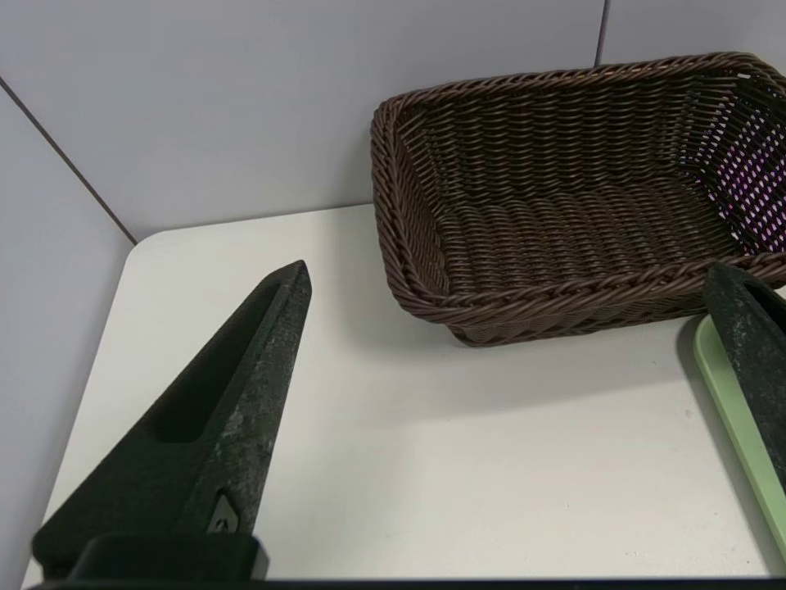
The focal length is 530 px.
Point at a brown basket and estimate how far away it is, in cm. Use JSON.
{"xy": [575, 183], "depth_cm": 44.5}
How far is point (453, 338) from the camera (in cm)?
38.1
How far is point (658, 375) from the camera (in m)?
0.35
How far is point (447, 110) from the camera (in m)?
0.39
